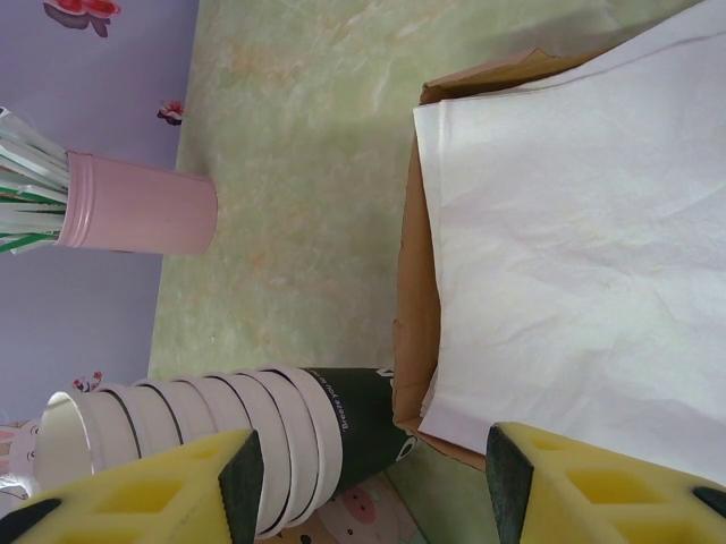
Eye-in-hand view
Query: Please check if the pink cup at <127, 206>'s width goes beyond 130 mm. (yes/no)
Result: no
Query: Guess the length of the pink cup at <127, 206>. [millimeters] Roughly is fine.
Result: 153 mm
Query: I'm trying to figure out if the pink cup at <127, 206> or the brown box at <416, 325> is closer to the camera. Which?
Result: the brown box
